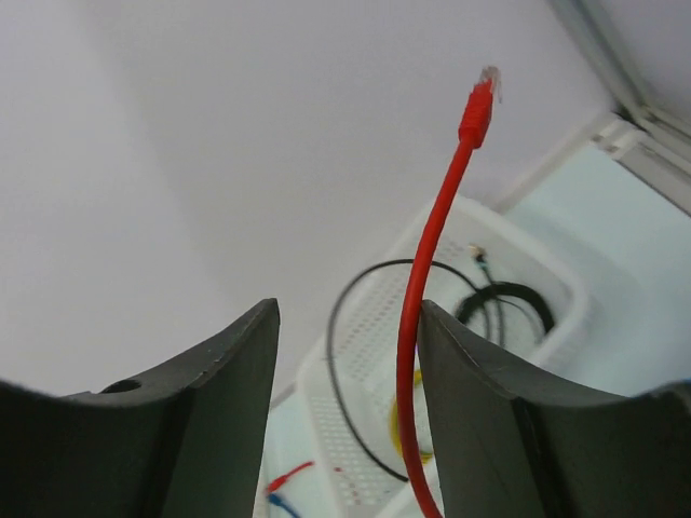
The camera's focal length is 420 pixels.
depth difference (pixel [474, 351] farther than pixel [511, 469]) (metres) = 0.03
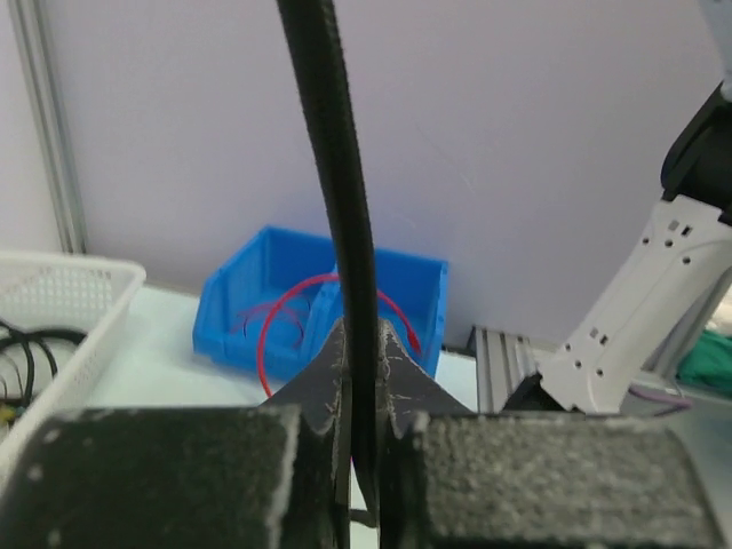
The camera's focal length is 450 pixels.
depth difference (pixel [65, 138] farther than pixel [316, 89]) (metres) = 0.66
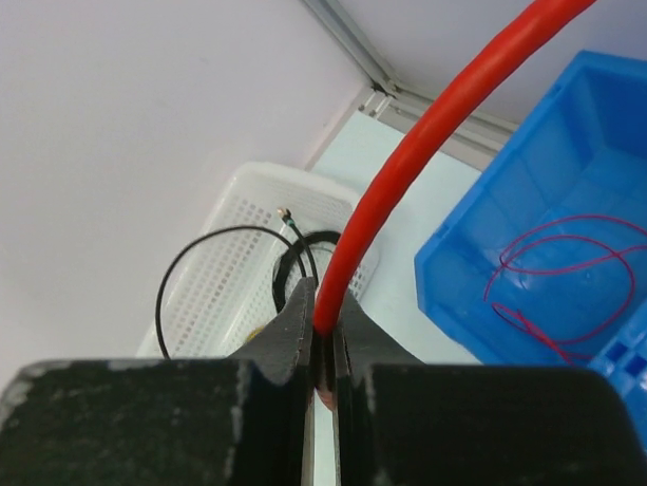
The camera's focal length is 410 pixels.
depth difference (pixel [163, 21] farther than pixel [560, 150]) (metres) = 0.14
